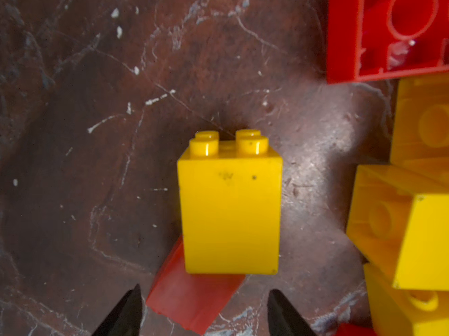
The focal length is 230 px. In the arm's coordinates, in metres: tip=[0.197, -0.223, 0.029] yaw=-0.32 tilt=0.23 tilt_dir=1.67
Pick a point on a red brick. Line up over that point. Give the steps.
Red brick: at (190, 305)
Where the gripper would land: (204, 290)
Error right in the image: about -0.006 m
Error up in the image: about -0.009 m
Image right, in the arm's axes = (cos(yaw), sin(yaw)) = (cos(-0.32), sin(-0.32)) = (0.949, -0.315)
Image up, in the arm's axes = (-sin(yaw), cos(yaw)) = (0.315, 0.949)
Move = error right * image right + error up * image up = -0.006 * (0.949, -0.315) + (-0.009) * (0.315, 0.949) = (-0.009, -0.007) m
New position = tip + move = (0.197, -0.223) + (-0.009, -0.007) = (0.188, -0.230) m
Length of the move = sqrt((-0.009)^2 + (-0.007)^2) = 0.011 m
Already lined up (within 0.02 m)? 0.011 < 0.02, so yes
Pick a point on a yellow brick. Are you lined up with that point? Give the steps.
Yellow brick: at (228, 210)
Where the gripper would land: (204, 290)
Error right in the image: about 0.009 m
Error up in the image: about 0.043 m
Image right, in the arm's axes = (cos(yaw), sin(yaw)) = (cos(-0.32), sin(-0.32)) = (0.949, -0.315)
Image up, in the arm's axes = (-sin(yaw), cos(yaw)) = (0.315, 0.949)
Move = error right * image right + error up * image up = 0.009 * (0.949, -0.315) + 0.043 * (0.315, 0.949) = (0.022, 0.038) m
New position = tip + move = (0.197, -0.223) + (0.022, 0.038) = (0.219, -0.185) m
Length of the move = sqrt(0.022^2 + 0.038^2) = 0.044 m
Lined up (within 0.02 m)? 0.044 >= 0.02, so no
